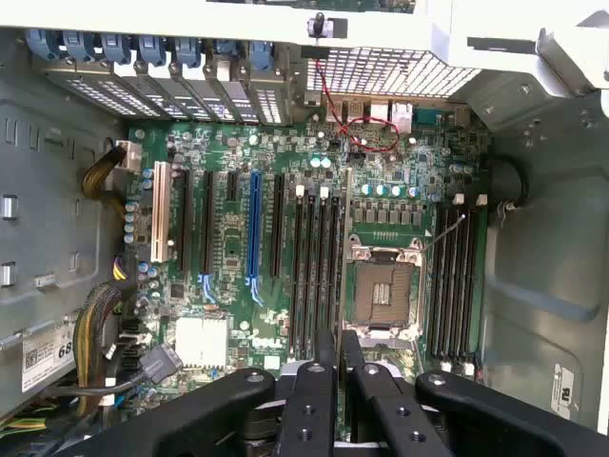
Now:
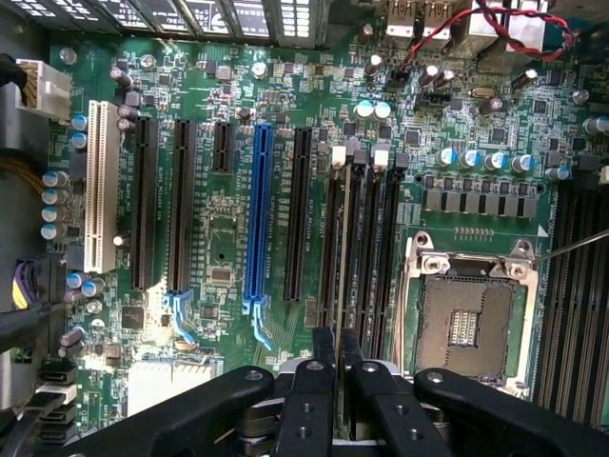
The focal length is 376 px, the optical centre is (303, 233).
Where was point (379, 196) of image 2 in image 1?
[326, 213]
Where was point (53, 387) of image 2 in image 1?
[130, 333]
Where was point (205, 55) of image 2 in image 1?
[220, 132]
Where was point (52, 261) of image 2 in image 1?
[131, 256]
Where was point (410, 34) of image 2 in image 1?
[340, 120]
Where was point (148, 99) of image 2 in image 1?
[187, 158]
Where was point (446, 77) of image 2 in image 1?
[362, 143]
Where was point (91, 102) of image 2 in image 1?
[156, 162]
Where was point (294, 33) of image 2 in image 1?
[272, 120]
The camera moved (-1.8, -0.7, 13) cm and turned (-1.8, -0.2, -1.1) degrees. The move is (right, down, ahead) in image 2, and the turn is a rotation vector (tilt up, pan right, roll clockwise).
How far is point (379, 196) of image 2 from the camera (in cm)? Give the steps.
In image 1: (326, 213)
Lens distortion: small
Without the rotation = (326, 213) rotated by (1.8, 0.2, 1.1) degrees = (328, 202)
Disparity in x = 328 − 379 = -51 px
Pixels from centre = 328 − 303 = 25 px
Depth = (focal length × move right − pixels from centre × move ahead) / disparity = (376 × (-1.8) − 25 × 13) / (-51) = (-676.8 − 325) / (-51) = -1001.8 / (-51) = 19.6 cm
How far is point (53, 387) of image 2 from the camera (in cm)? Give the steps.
In image 1: (130, 333)
Lens distortion: small
Without the rotation = (130, 333) rotated by (1.8, 0.2, 1.1) degrees = (131, 317)
Disparity in x = 131 − 53 = 78 px
Pixels from centre = 131 − 303 = -172 px
Depth = (focal length × move right − pixels from centre × move ahead) / disparity = (376 × (-1.8) − (-172) × 13) / 78 = (-676.8 − (-2236)) / 78 = 1559.2 / 78 = 20.0 cm
